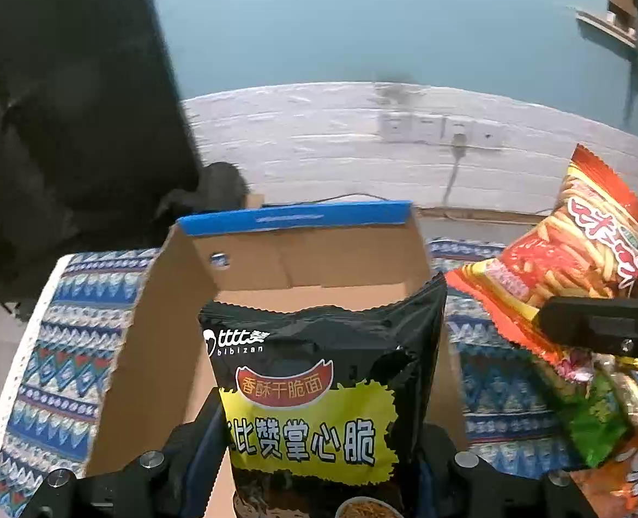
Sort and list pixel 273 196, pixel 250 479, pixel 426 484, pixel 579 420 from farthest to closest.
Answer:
pixel 273 196
pixel 579 420
pixel 250 479
pixel 426 484

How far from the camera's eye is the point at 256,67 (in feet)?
2.336

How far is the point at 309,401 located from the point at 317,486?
0.090 feet

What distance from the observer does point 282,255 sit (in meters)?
0.339

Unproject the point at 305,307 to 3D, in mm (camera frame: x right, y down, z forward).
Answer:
(-15, 51, 354)

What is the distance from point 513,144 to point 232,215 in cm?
84.2

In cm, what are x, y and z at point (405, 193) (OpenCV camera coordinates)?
(25.5, -19.8, 95.7)

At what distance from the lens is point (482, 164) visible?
851 millimetres

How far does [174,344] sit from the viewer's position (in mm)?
278

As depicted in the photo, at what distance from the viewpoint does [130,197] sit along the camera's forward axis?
23.94 inches

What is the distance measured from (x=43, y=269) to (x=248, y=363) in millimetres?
630

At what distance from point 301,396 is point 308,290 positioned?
28.3 centimetres

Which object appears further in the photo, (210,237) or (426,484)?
(210,237)

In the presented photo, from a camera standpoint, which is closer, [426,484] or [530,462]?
[426,484]

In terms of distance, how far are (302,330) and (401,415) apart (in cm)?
3.7

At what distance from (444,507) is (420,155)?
0.909 meters

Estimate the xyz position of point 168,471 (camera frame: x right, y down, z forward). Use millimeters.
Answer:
(-37, 51, 64)

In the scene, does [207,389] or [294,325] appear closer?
[294,325]

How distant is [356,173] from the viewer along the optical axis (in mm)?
924

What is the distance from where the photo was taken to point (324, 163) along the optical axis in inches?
35.78

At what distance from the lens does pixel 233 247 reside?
334 mm

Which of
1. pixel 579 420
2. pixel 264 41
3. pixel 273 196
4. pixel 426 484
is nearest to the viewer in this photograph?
pixel 426 484

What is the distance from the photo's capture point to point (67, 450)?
0.814 ft
